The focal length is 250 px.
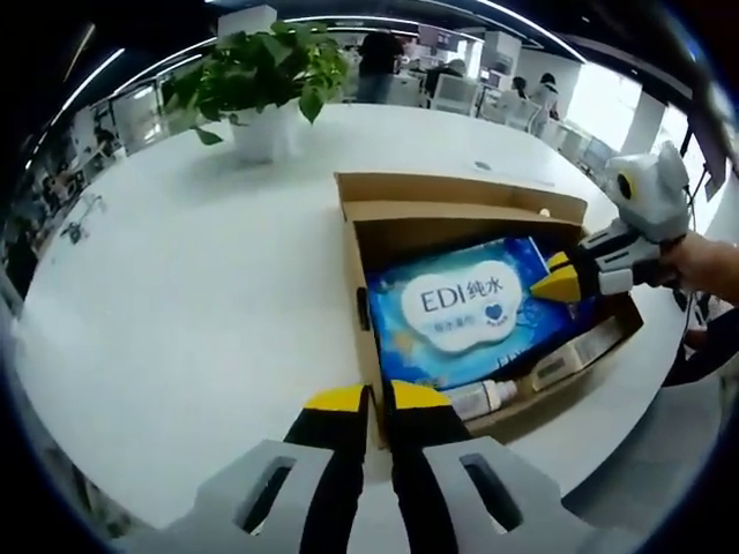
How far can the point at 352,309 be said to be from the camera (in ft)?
0.765

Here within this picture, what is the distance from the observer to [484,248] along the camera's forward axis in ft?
0.708

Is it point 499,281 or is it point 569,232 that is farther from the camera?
point 569,232

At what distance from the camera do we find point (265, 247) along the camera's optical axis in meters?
0.277

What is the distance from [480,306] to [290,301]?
0.179 m

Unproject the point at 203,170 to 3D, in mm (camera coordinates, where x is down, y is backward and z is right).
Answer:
(-240, -414, -399)

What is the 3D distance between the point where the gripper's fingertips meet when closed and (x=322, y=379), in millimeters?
86

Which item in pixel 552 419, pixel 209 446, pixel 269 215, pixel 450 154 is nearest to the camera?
pixel 209 446

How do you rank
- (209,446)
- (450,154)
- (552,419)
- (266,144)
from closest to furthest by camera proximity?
(209,446) < (552,419) < (266,144) < (450,154)

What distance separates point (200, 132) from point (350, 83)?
8.631 ft

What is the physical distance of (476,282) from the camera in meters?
0.201

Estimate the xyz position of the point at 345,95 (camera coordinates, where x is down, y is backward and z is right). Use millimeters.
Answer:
(-2130, -2294, -384)

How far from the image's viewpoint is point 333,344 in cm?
21.0

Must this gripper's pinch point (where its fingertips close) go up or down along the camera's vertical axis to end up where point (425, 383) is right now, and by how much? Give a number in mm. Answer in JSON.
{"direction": "down", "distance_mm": 30}

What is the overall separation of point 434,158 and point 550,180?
1.223 ft

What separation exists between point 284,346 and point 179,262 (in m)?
0.208

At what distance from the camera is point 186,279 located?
9.23 inches

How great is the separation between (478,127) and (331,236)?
0.834 meters

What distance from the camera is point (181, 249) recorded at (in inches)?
10.38

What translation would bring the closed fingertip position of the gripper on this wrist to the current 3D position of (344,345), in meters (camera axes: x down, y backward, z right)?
(0.012, -0.086, -0.027)

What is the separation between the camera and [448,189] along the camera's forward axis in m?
0.337

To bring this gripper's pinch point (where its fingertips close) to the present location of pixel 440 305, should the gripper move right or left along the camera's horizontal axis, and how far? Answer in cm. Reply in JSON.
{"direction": "right", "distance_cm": 5.3}

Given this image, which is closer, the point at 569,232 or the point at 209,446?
the point at 209,446

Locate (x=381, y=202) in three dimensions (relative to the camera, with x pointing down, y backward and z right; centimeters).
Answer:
(-9.8, -31.8, 0.4)

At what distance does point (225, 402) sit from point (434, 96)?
271.3cm

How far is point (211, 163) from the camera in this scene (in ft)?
1.423

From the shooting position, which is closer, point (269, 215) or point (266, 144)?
point (269, 215)
